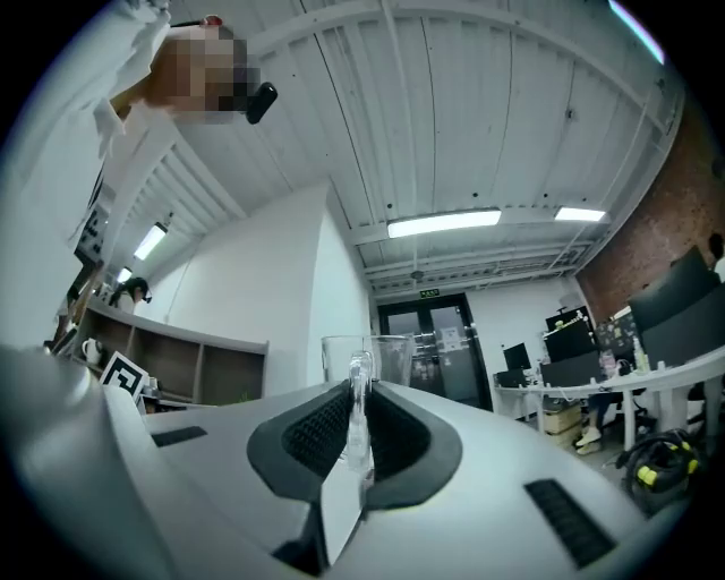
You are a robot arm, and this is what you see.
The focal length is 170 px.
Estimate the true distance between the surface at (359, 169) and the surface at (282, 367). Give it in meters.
1.73 m
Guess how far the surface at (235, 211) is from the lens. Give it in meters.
The camera is 1.45 m from the surface at (235, 211).
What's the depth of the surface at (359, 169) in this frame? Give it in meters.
The camera is 1.43 m from the surface at (359, 169).
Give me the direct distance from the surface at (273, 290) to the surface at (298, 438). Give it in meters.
Somewhere around 1.05 m.
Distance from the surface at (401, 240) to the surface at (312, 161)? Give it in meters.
Straight line: 1.50 m.
